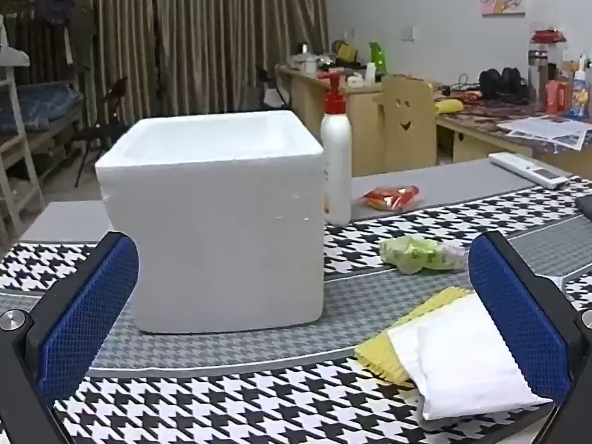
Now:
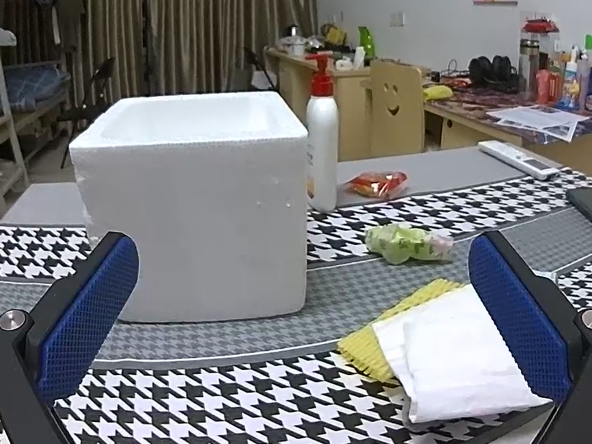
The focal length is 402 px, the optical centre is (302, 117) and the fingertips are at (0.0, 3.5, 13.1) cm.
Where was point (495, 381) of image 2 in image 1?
[506, 379]
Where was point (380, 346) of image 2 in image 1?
[395, 351]
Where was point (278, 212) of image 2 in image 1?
[296, 225]
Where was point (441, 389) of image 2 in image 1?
[454, 388]
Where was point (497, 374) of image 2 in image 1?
[508, 373]
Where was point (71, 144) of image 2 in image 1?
[94, 163]
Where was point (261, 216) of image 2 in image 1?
[279, 230]
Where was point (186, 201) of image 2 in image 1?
[208, 216]
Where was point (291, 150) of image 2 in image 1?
[308, 167]
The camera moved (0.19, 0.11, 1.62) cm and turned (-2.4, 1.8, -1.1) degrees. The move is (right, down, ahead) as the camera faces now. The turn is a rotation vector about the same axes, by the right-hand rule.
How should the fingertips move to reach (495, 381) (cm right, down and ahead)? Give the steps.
In image 1: (506, 379)
Lens distortion: too large to triangulate
Estimated depth ~ 16.6 cm
Right of the camera ~ 10.5 cm
Down from the camera ~ 14.5 cm
Offset = (right, down, depth) - fingertips = (10.5, 14.5, 16.6) - (0.0, 3.5, 13.1) = (10.5, 11.0, 3.5) cm
Between the fingers? no
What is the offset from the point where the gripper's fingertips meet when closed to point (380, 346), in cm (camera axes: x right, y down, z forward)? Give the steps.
In image 1: (395, 351)
Lens distortion: too large to triangulate
Estimated depth ~ 24.4 cm
Right of the camera ~ 5.4 cm
Down from the camera ~ 16.0 cm
Offset = (right, down, depth) - fingertips = (5.4, 16.0, 24.4) - (0.0, 3.5, 13.1) = (5.4, 12.5, 11.3) cm
Between the fingers? no
